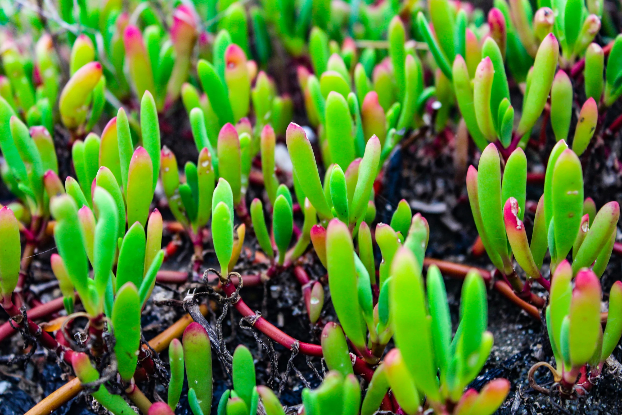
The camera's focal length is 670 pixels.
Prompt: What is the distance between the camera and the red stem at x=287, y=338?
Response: Around 12.4 cm.

